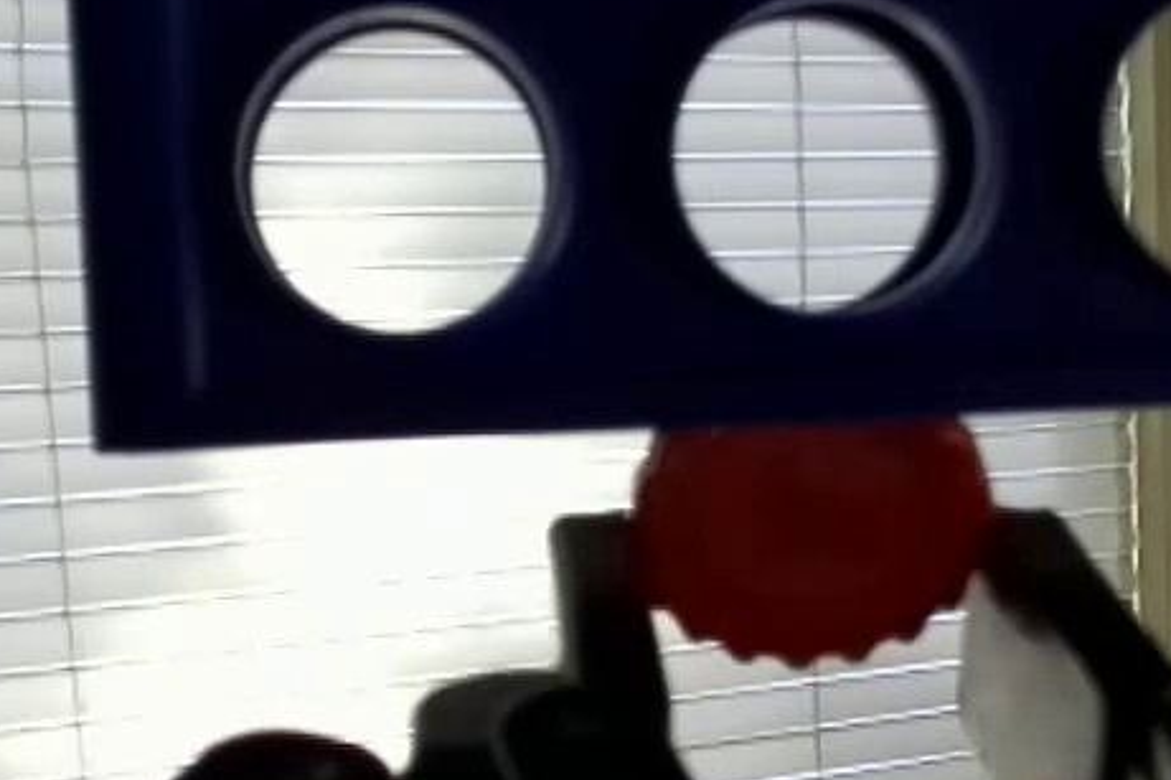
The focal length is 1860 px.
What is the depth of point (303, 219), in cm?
74.2
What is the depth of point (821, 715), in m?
0.823
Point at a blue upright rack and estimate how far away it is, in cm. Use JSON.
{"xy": [593, 372], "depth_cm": 14.7}
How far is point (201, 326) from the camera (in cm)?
14.3
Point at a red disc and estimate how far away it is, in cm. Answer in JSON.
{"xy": [809, 511], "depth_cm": 15.3}
